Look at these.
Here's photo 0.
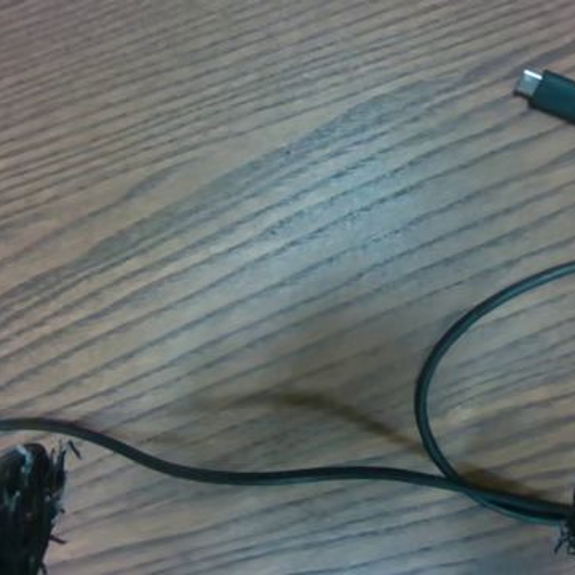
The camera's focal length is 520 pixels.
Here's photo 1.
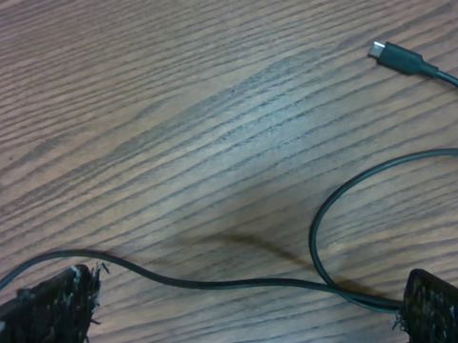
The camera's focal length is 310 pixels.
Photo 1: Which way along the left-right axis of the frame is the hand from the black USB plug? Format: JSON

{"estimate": "left"}

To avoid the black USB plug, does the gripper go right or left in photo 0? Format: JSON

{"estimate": "left"}

